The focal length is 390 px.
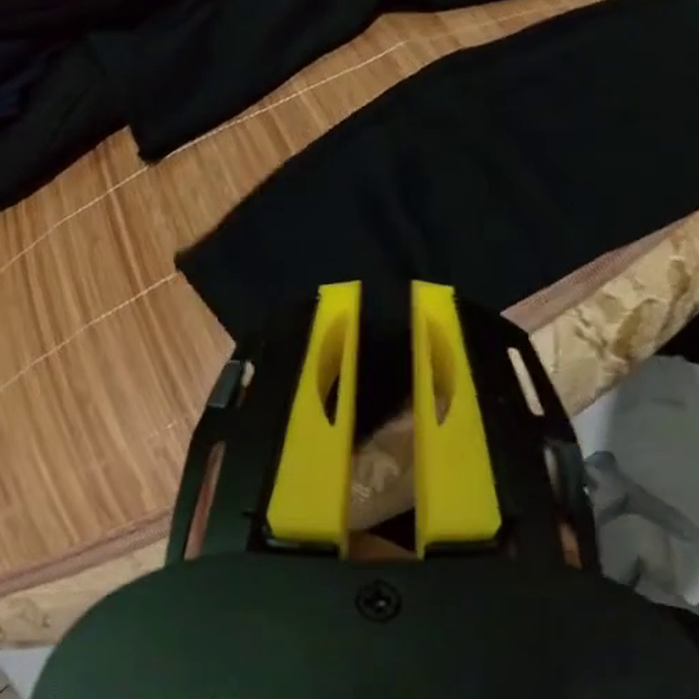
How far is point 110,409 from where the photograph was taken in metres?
0.188

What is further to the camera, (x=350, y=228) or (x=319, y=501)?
(x=350, y=228)

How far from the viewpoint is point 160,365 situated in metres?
0.189

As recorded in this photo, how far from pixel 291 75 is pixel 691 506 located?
30.35 inches

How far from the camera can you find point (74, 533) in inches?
7.26

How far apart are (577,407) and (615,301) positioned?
0.067 metres

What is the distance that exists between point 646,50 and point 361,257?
28.1cm

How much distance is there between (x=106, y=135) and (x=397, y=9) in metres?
0.210

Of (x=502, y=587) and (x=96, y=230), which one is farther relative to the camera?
(x=96, y=230)

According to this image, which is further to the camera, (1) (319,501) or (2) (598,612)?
(1) (319,501)

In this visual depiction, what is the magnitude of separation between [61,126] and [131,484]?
0.694ft

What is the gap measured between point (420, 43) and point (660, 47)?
0.671ft

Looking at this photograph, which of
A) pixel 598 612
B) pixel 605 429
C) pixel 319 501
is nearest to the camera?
pixel 598 612

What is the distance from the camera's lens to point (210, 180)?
0.642ft

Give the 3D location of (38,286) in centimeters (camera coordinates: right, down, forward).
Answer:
(-19.0, -3.1, 19.3)

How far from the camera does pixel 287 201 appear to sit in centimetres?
18.9

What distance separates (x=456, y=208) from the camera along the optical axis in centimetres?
18.4

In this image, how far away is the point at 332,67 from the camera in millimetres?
198

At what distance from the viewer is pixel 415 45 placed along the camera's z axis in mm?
196

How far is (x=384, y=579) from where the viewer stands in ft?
0.174

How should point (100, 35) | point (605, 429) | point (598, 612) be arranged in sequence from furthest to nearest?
point (605, 429)
point (100, 35)
point (598, 612)

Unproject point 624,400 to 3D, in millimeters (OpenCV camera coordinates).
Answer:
(623, 134, 761)

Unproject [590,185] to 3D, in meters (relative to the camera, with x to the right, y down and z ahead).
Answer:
(0.136, -0.090, 0.182)
